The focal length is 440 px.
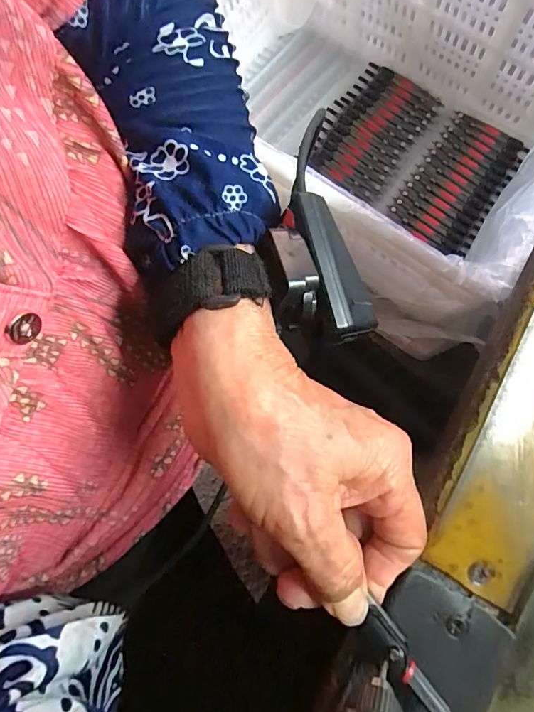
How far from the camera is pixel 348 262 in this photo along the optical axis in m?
0.19

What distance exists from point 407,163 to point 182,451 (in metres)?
0.48

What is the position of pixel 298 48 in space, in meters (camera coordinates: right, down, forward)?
(0.048, -0.473, 0.591)

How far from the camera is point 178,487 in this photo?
1.129ft

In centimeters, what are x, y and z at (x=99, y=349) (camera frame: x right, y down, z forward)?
(-7.4, -0.7, 21.9)

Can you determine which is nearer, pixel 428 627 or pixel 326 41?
pixel 428 627

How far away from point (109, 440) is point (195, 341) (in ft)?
0.37

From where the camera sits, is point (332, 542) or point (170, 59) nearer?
point (332, 542)

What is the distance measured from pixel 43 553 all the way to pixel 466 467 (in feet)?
0.71

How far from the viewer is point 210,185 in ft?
0.59

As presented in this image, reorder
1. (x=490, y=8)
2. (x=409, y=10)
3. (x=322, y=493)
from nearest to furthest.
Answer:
1. (x=322, y=493)
2. (x=490, y=8)
3. (x=409, y=10)

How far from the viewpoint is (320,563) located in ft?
0.55

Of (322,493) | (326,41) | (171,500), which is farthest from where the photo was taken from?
(326,41)

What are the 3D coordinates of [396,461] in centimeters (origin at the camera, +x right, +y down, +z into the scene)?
(5.3, 3.9, 17.6)

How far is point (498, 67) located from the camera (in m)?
0.45

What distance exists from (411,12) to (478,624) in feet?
2.00

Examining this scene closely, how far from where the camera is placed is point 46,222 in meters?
0.17

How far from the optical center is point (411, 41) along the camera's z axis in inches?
19.76

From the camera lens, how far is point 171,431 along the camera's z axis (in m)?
0.30

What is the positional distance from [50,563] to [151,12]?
11.47 inches

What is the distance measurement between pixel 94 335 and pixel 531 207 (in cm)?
33.9

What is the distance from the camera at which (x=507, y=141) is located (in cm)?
52.4

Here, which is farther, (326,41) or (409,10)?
(326,41)
